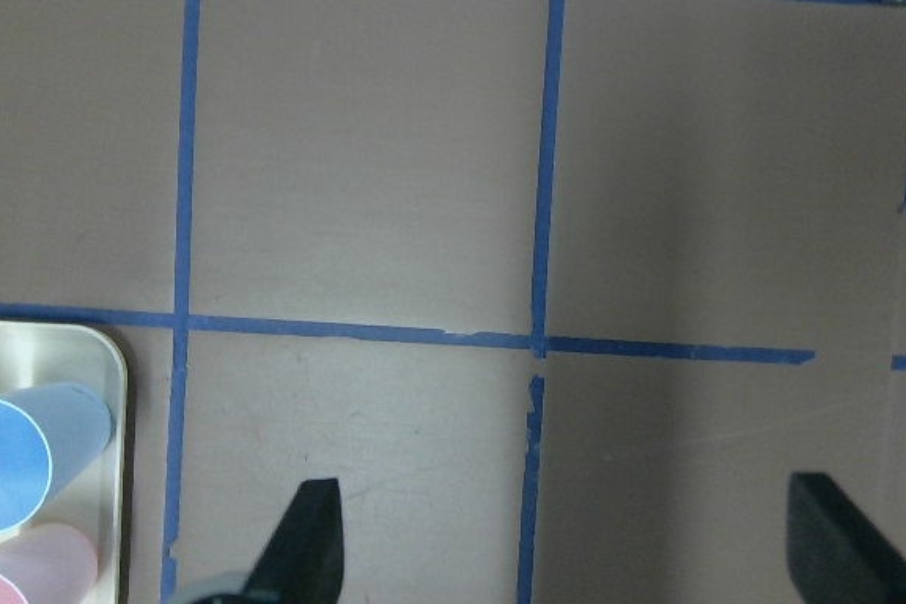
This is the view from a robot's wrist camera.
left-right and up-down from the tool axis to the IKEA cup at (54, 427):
27.1 cm to the left / 8.4 cm down
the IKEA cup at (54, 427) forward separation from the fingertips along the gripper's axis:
24.4 cm
